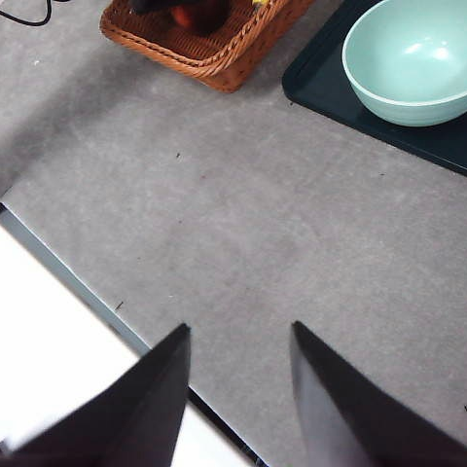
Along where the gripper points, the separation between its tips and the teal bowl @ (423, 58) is 31.0 centimetres.
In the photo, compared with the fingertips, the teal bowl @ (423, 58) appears higher.
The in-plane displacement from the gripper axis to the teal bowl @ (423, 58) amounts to 16.2 centimetres to the right and 7.4 centimetres up.
